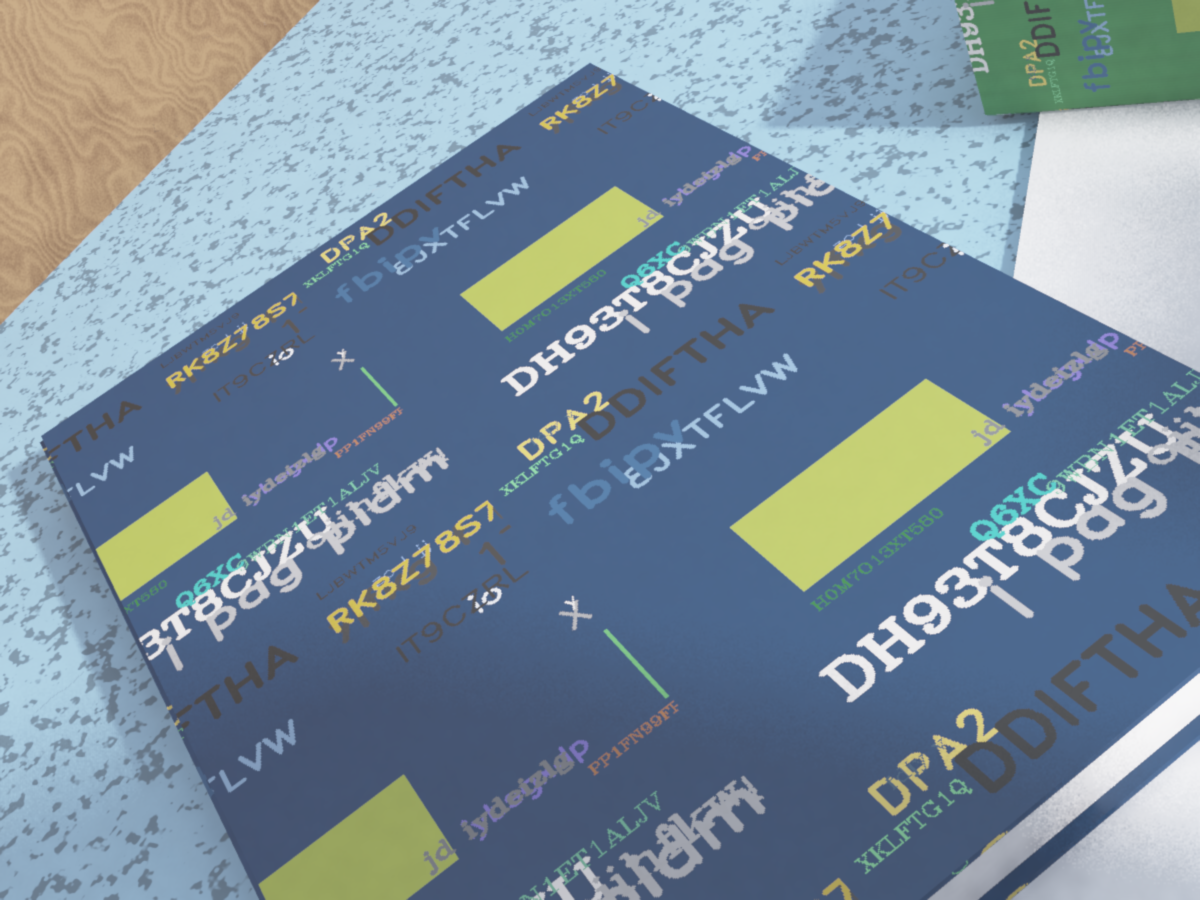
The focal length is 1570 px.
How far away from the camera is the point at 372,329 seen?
0.29m

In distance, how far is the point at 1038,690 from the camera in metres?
0.18

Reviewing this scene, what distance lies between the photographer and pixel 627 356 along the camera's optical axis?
0.837 ft

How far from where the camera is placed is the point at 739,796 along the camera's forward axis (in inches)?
7.30

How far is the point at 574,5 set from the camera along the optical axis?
0.39 meters

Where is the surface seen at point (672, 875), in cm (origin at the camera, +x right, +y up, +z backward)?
(0.8, -4.9, -18.1)

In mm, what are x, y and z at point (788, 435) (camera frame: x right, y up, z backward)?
(27, 2, -227)

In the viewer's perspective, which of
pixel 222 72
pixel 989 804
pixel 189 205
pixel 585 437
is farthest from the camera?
pixel 222 72

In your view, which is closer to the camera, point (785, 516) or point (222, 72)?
point (785, 516)

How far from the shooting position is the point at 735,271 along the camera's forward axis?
26.0 cm

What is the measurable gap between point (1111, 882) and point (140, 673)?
6.51 inches

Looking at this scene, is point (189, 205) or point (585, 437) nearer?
point (585, 437)

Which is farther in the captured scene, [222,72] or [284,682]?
[222,72]

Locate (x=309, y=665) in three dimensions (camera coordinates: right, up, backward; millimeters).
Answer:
(-43, -32, -231)

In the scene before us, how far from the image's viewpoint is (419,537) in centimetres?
24.3

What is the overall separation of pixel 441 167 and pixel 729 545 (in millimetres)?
141

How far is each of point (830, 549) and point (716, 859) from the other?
4.7 centimetres

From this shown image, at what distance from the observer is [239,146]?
40.7 centimetres

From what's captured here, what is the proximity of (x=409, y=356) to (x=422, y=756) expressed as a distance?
9.2 cm

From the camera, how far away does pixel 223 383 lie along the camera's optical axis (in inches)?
11.73

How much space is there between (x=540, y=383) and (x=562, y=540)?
0.04 metres

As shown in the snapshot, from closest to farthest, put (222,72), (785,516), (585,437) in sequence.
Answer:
(785,516) < (585,437) < (222,72)

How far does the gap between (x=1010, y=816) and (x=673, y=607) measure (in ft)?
0.19
